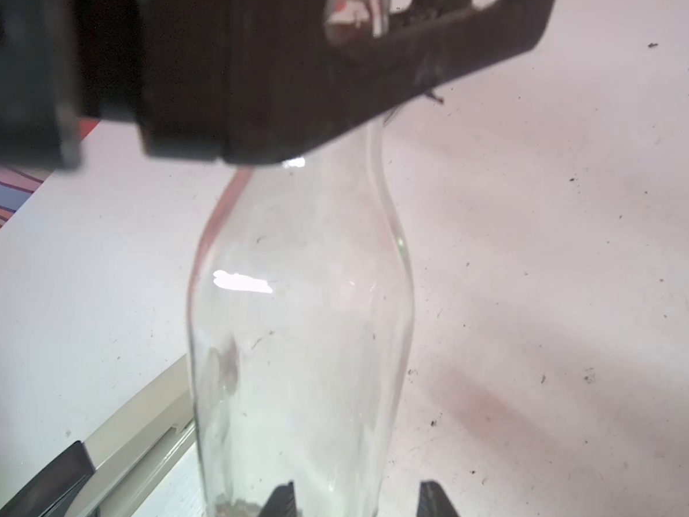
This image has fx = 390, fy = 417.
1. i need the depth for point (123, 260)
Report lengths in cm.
Roughly 37 centimetres
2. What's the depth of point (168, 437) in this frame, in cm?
Roughly 25 centimetres
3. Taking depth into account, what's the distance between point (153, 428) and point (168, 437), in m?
Roughly 0.02 metres
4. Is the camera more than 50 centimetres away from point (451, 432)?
No
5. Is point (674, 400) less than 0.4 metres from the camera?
Yes
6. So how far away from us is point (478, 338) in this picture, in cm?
Roughly 24 centimetres
